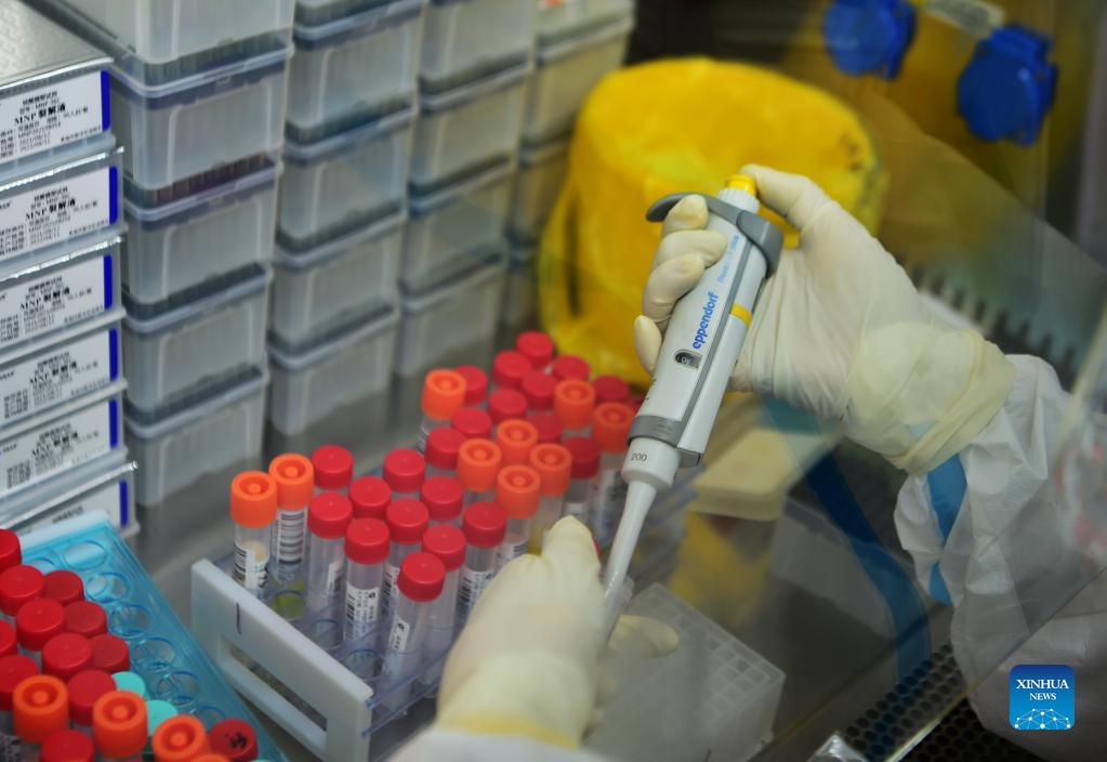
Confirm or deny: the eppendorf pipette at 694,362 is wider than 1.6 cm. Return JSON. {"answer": true}
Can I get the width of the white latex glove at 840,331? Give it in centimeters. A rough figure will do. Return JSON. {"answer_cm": 9}
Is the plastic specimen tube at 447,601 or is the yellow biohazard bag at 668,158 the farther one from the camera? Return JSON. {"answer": "yellow biohazard bag"}
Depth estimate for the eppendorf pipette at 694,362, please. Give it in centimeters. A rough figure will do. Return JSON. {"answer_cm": 100}
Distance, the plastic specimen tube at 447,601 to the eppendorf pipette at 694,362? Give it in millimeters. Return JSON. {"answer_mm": 189}
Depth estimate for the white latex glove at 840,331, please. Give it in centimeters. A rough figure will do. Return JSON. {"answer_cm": 107}
